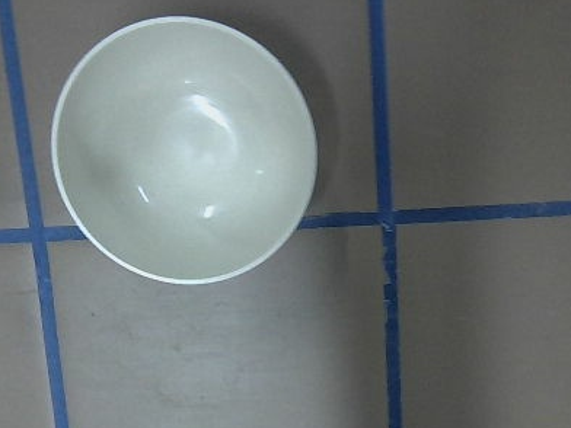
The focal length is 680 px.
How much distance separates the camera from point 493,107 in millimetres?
453

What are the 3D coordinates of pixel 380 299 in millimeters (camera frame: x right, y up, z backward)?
(67, -60, -469)

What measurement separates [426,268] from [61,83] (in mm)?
275

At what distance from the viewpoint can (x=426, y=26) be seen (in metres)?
0.448

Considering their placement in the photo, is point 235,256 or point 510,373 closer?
point 235,256

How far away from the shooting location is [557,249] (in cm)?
46.4

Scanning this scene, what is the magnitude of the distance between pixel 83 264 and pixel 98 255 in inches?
0.47

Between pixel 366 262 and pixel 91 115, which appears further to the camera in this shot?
pixel 366 262

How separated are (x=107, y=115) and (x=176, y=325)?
0.151m

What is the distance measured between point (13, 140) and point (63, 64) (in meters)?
0.061

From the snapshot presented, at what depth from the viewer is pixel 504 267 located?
466 mm

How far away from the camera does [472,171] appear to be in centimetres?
45.8

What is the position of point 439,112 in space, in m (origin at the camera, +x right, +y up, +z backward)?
(0.102, 0.067, -0.454)

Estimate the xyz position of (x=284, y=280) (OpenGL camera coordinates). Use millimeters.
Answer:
(-1, -46, -469)

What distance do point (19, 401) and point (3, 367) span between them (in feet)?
0.089

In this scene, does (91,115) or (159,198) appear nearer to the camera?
(91,115)

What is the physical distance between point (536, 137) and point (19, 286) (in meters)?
0.367

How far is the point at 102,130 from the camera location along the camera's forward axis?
430mm

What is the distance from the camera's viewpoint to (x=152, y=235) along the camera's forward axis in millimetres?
437

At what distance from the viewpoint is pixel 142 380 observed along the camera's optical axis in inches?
18.73

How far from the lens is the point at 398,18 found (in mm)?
447
